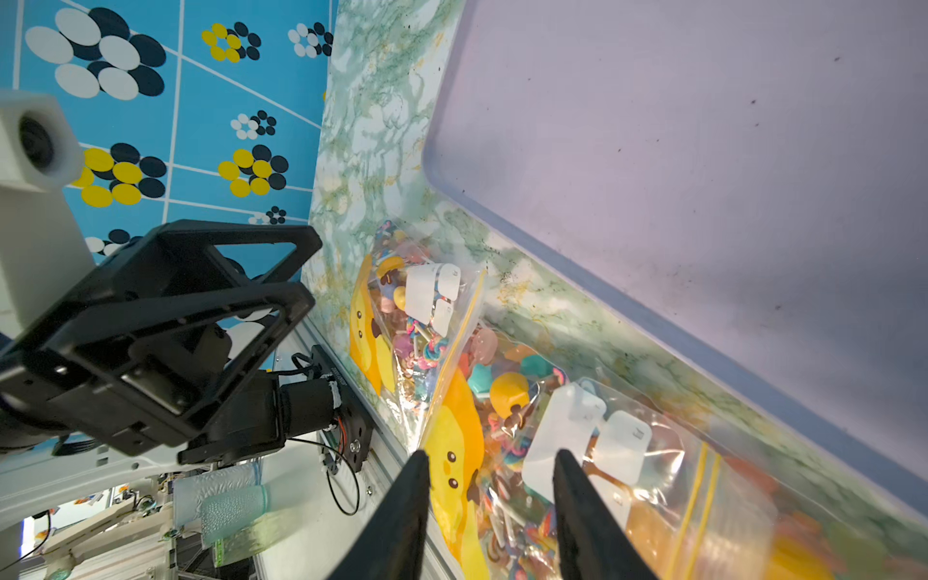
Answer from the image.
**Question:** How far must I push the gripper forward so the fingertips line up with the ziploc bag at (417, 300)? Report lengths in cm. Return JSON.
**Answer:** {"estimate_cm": 16.6}

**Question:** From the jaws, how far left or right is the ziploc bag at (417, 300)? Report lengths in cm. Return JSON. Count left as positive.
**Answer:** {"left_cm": 5.4}

